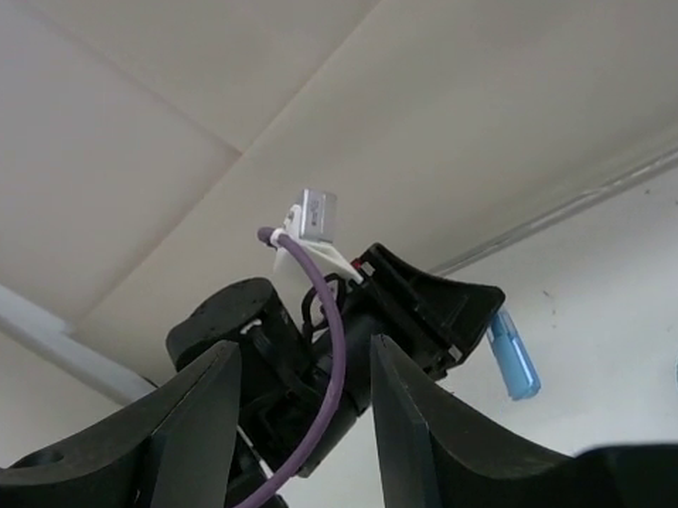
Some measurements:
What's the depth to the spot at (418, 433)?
8 centimeters
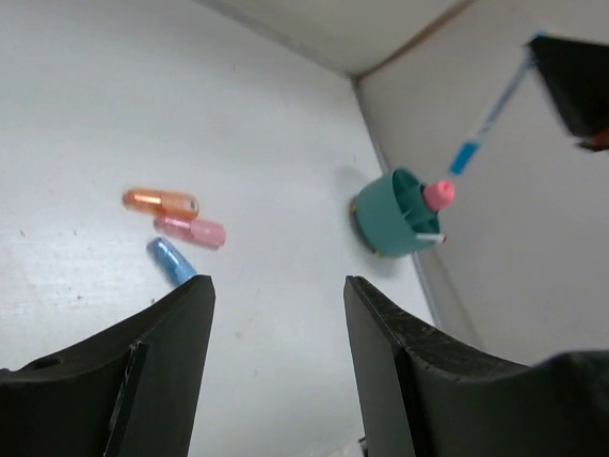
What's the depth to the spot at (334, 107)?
86 centimeters
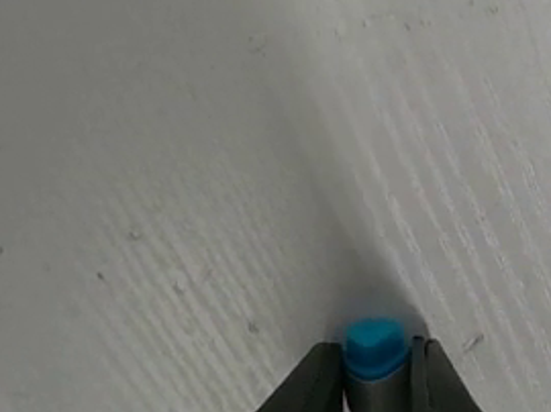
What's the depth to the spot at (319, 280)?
15 centimeters
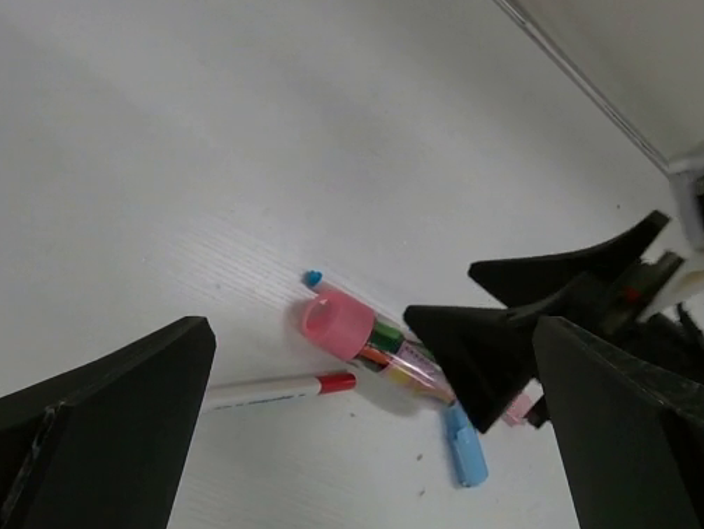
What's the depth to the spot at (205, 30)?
41 centimeters
